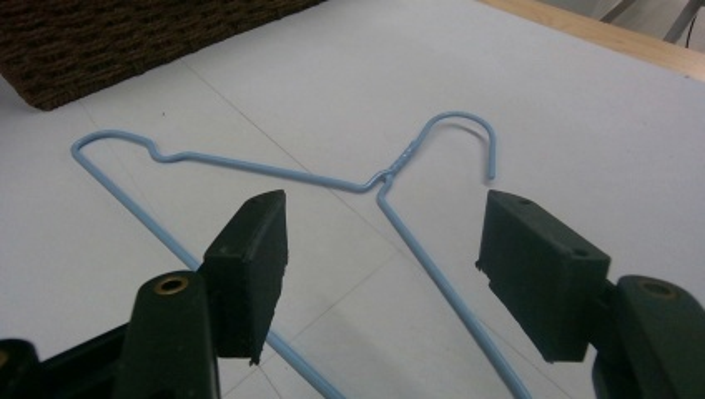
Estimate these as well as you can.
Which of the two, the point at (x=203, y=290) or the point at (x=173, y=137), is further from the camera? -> the point at (x=173, y=137)
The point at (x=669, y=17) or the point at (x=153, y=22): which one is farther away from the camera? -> the point at (x=669, y=17)
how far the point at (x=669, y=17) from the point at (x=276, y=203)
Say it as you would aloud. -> ninety-three inches
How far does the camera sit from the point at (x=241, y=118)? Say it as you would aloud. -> eleven inches
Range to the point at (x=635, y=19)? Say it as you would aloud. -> sixty-seven inches
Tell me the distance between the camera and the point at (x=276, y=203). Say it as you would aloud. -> four inches
